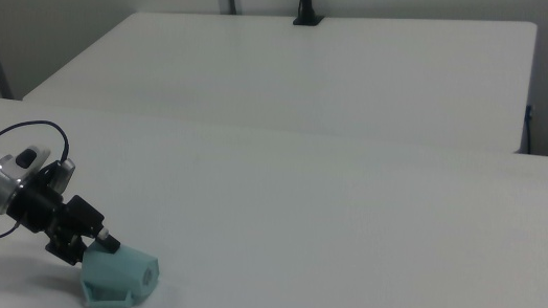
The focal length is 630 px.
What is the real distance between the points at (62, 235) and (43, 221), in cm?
3.7
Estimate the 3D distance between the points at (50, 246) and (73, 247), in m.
0.046
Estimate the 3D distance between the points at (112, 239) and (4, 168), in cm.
20.1
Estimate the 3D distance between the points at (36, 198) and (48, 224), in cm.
5.4
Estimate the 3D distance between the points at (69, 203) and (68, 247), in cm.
9.5
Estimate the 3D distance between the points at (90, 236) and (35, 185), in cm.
12.0
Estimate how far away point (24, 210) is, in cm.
99.2
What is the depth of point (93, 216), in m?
0.994
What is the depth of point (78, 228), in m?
0.996
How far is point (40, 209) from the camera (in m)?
0.993
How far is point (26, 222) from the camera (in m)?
1.000
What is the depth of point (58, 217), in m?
1.002
